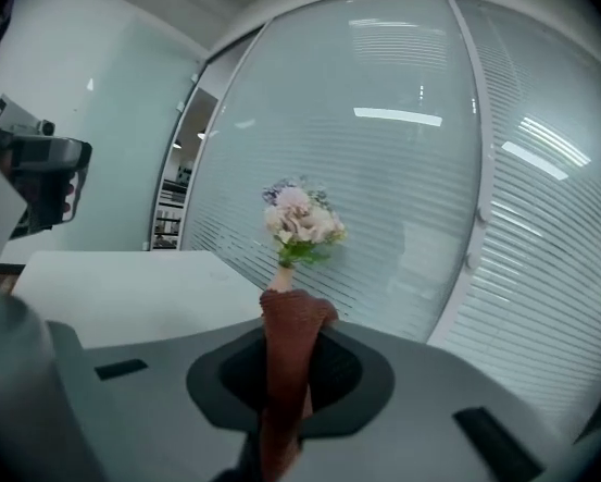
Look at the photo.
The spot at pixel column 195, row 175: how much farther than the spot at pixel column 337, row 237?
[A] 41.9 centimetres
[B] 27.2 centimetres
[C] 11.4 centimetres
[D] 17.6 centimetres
[A]
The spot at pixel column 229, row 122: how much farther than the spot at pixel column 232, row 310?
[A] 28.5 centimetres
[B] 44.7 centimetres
[A]
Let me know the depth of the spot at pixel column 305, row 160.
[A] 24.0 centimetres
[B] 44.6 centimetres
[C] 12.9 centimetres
[B]
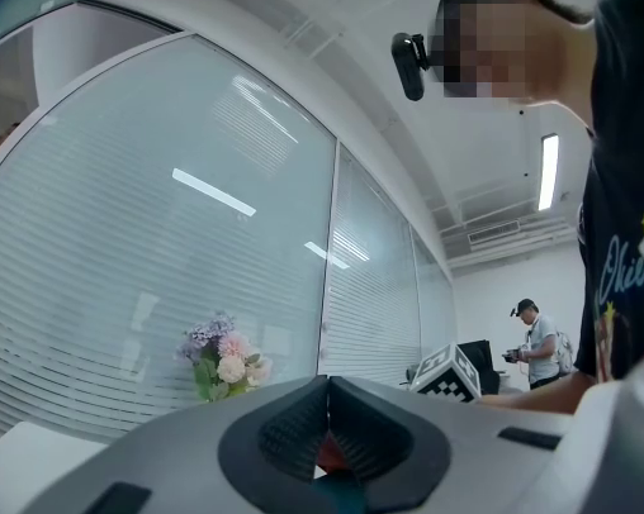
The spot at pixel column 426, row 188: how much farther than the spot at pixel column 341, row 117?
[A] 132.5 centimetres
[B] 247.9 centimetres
[A]
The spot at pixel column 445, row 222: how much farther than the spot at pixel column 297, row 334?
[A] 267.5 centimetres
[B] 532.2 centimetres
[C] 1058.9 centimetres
[A]
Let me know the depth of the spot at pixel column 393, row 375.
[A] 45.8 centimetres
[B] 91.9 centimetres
[B]
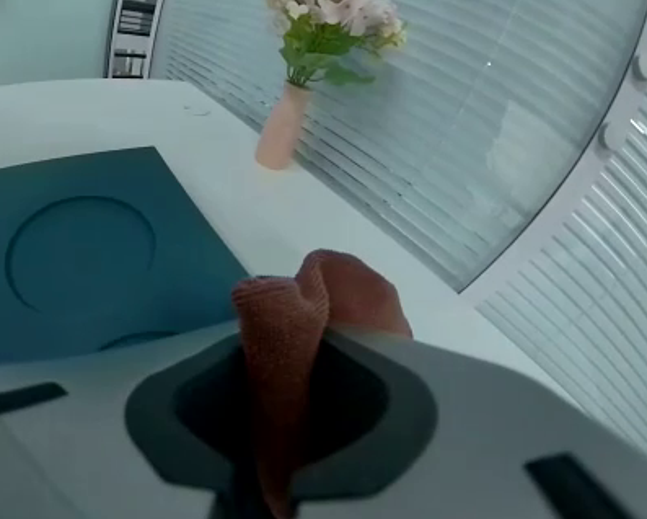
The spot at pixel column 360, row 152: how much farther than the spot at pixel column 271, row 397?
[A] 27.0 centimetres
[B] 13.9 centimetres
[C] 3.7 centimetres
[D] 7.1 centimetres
[A]
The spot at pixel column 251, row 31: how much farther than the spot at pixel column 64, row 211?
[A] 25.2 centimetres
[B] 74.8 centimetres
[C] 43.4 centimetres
[A]
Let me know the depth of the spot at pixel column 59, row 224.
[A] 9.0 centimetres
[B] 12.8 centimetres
[A]
